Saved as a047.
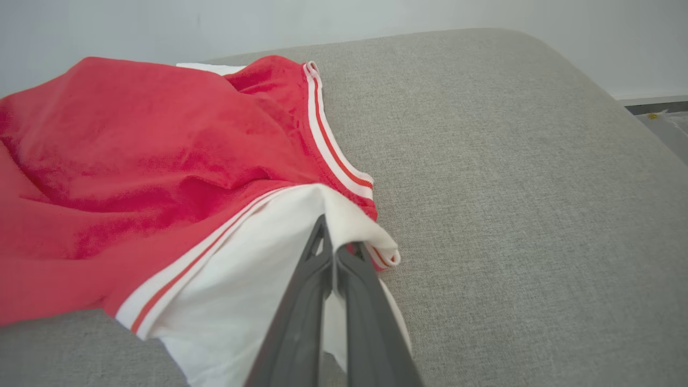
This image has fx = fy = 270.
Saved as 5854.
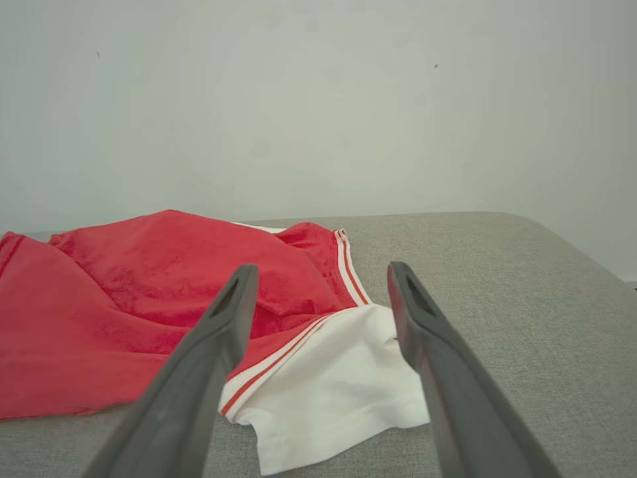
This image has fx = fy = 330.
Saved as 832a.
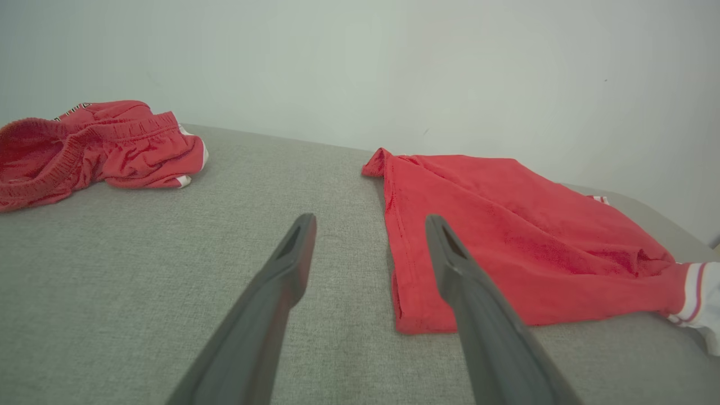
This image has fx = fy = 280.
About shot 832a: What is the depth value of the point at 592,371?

19.8 cm.

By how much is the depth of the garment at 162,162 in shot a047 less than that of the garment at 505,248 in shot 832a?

9.1 cm.

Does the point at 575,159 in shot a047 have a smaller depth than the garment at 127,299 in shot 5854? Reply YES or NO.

YES.

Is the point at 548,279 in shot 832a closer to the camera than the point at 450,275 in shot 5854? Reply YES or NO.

YES.

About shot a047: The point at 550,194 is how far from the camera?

18.0 cm.

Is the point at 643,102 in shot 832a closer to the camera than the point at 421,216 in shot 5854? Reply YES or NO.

NO.

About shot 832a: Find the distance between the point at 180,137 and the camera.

27.5 cm.

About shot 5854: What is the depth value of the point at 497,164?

63.8 cm.

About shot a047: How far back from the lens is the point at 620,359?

12.7 cm.

